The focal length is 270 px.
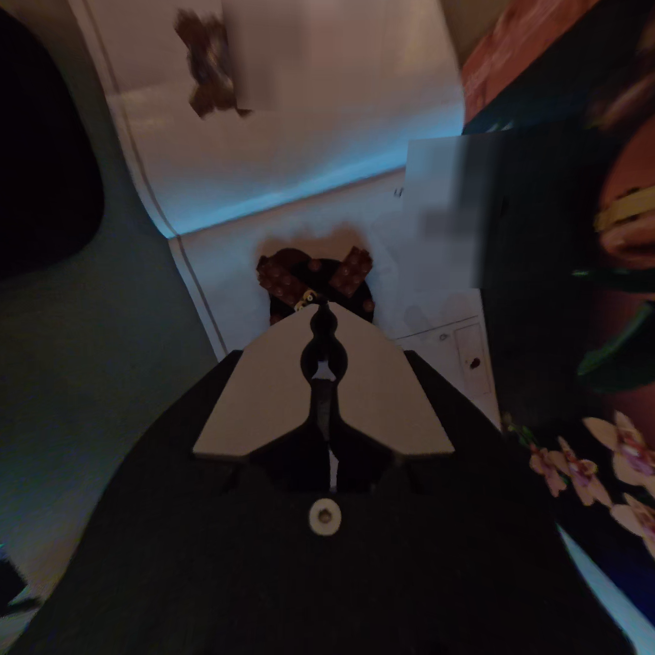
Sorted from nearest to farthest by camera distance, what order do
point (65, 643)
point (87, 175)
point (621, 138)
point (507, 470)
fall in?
1. point (65, 643)
2. point (507, 470)
3. point (621, 138)
4. point (87, 175)

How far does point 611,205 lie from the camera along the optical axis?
0.290ft

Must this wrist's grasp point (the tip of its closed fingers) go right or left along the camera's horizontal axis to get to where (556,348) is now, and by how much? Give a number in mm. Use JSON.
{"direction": "right", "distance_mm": 107}

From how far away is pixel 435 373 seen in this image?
8.6cm

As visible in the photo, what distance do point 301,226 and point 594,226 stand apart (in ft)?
0.428

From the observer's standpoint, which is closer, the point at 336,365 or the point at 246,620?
the point at 246,620

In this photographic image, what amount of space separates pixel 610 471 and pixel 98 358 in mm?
277

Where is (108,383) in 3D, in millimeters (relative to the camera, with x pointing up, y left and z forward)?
(-37, 144, 181)

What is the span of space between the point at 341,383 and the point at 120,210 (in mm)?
168

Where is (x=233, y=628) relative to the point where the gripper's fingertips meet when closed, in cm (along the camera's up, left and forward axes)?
(-5.2, 1.2, -10.5)

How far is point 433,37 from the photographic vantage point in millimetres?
140

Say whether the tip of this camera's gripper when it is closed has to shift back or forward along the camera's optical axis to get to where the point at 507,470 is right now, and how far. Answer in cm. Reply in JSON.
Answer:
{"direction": "back", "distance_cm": 8.3}

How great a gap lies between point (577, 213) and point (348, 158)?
0.352 feet

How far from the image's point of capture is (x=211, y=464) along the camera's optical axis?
6.2 centimetres

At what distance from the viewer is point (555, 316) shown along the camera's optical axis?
0.404 ft

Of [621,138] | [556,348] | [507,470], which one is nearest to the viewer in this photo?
[507,470]

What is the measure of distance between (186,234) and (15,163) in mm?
83

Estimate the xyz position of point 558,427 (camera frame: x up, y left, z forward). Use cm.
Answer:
(-5.1, -11.8, 14.0)

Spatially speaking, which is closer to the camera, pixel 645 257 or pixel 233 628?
pixel 233 628

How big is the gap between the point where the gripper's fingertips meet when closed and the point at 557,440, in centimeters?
14.0

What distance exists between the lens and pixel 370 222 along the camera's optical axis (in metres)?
0.165

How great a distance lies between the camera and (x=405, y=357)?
0.092m

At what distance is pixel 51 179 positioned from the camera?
142 mm

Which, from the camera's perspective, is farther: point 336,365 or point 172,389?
point 172,389

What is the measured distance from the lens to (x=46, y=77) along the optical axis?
0.445ft

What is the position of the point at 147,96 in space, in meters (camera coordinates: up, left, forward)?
(0.121, 0.094, 0.144)

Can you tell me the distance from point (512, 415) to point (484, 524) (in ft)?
0.531
